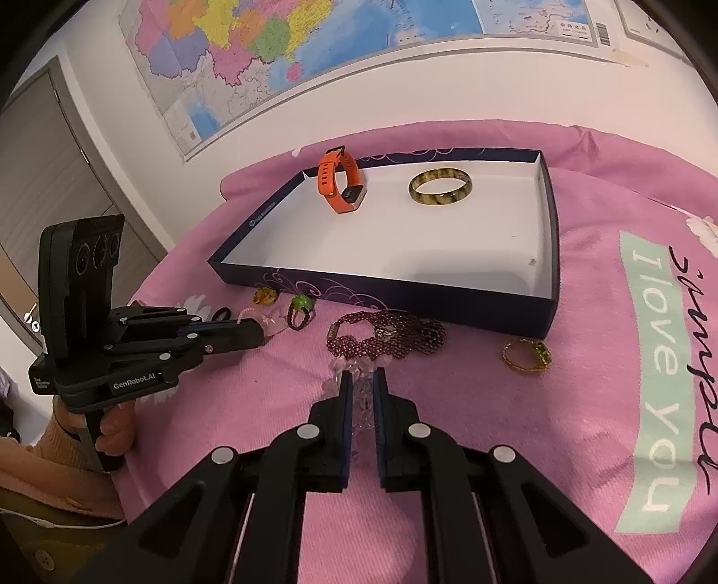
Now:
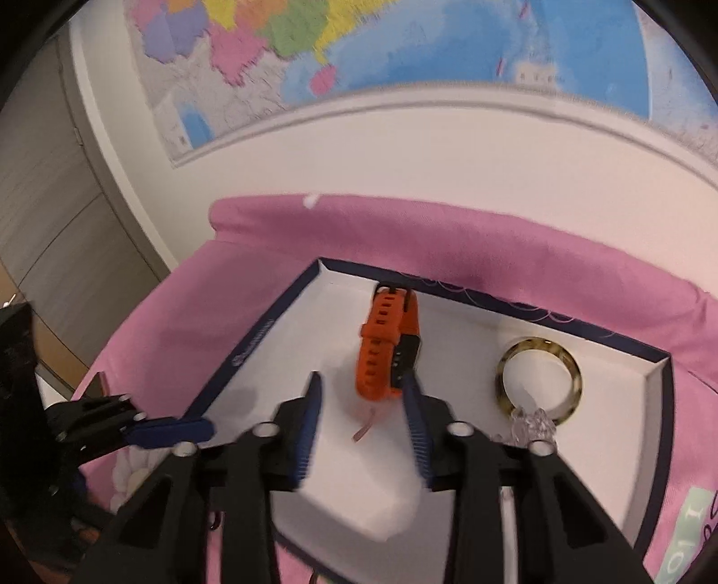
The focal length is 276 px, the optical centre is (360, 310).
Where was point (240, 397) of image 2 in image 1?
[254, 242]
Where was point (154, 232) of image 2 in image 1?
[164, 234]
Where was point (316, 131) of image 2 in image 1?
[294, 105]
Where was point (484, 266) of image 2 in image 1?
hidden
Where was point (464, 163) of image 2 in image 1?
[384, 100]
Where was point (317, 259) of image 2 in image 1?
[301, 171]
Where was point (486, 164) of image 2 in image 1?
[396, 96]
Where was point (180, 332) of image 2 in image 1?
[207, 246]
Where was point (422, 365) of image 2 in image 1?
[365, 198]
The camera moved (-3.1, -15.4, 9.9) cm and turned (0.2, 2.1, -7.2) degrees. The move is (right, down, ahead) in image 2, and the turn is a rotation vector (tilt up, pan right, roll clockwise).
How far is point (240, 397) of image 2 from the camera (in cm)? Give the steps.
In image 1: (254, 242)
Lens distortion: too large to triangulate
Depth by eye ≈ 18.2 cm
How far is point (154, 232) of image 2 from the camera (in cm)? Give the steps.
In image 1: (164, 234)
Lens distortion: too large to triangulate
Depth by eye ≈ 103.2 cm
